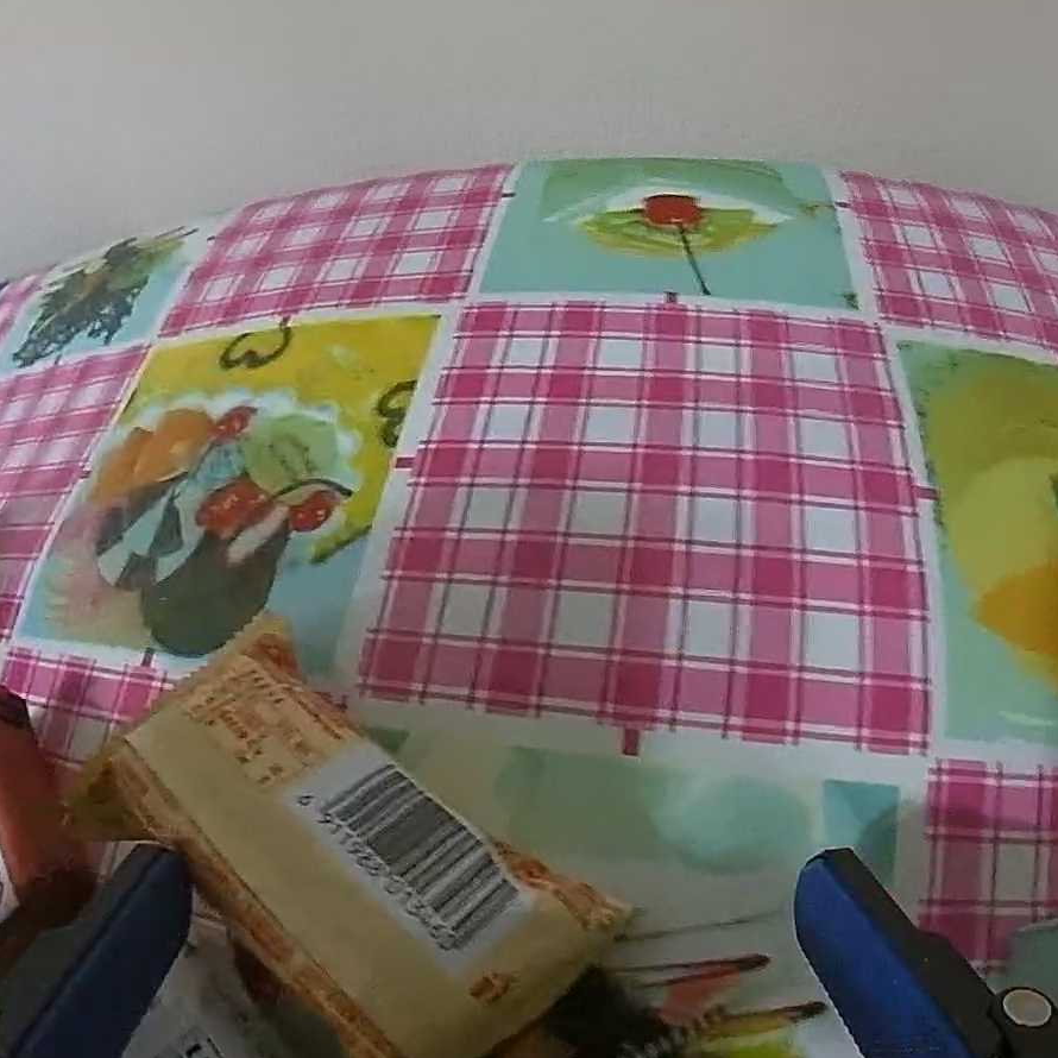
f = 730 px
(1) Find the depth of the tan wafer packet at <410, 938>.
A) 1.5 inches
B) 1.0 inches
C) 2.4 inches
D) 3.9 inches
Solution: D)
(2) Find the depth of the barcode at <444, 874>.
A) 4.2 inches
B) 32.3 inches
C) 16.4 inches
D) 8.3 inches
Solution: A)
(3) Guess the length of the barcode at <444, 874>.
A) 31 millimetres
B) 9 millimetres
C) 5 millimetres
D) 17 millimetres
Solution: A)
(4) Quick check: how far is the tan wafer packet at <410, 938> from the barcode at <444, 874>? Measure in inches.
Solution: 0.5 inches
